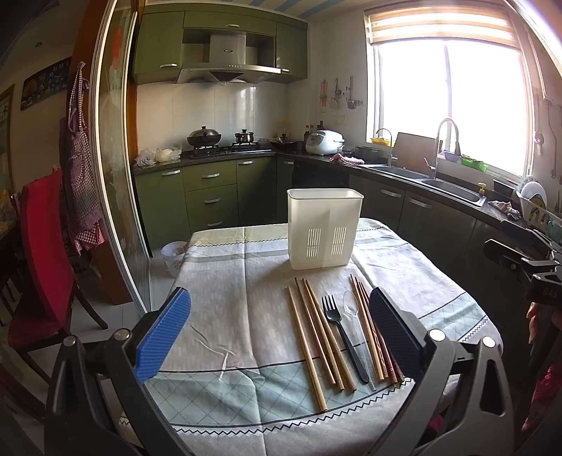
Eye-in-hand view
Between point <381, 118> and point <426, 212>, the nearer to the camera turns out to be point <426, 212>.
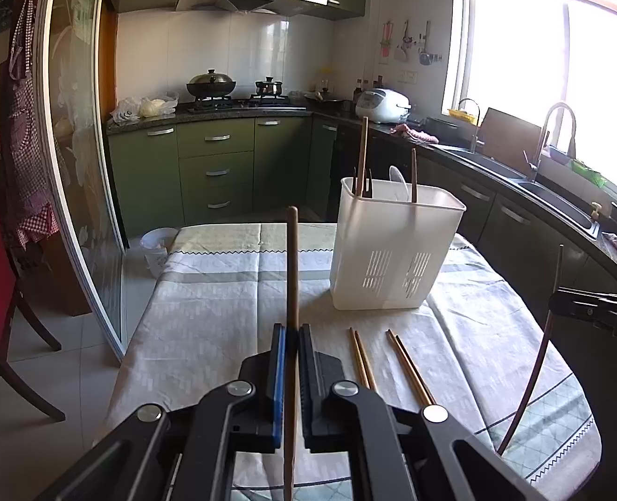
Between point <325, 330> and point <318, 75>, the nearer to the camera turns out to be point <325, 330>.
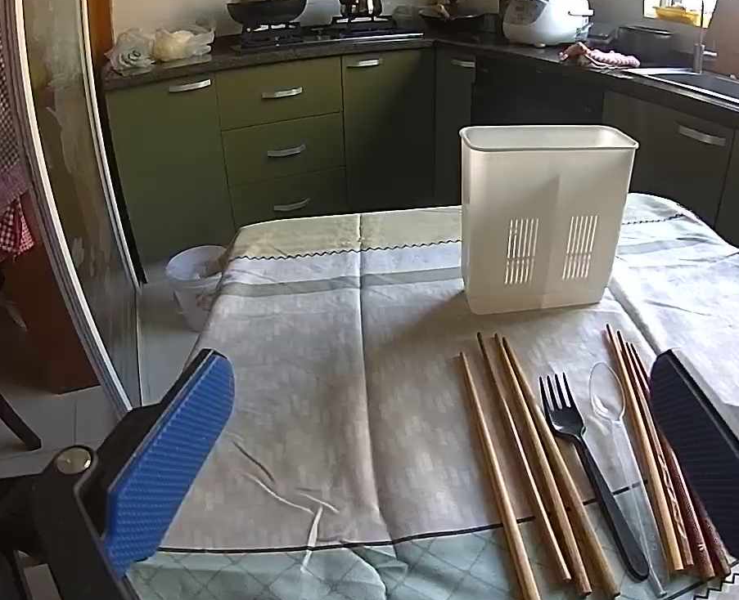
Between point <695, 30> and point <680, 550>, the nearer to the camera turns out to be point <680, 550>.
